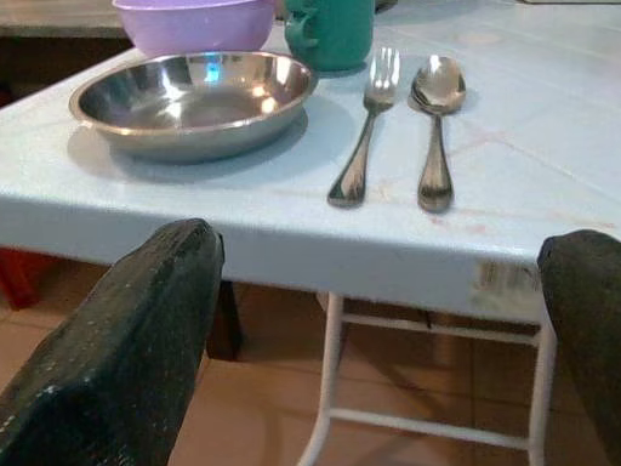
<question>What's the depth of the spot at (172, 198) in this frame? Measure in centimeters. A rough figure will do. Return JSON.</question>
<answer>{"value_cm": 27}</answer>
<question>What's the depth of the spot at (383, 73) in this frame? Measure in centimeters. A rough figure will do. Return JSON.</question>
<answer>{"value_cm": 39}</answer>
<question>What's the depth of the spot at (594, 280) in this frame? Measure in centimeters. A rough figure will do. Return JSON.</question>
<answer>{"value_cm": 8}</answer>
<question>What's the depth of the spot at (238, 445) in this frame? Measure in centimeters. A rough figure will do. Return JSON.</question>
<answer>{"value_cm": 93}</answer>
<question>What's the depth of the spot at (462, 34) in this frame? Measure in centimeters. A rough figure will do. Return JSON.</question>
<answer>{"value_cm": 54}</answer>
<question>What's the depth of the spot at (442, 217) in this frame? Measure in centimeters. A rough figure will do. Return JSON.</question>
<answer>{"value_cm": 24}</answer>
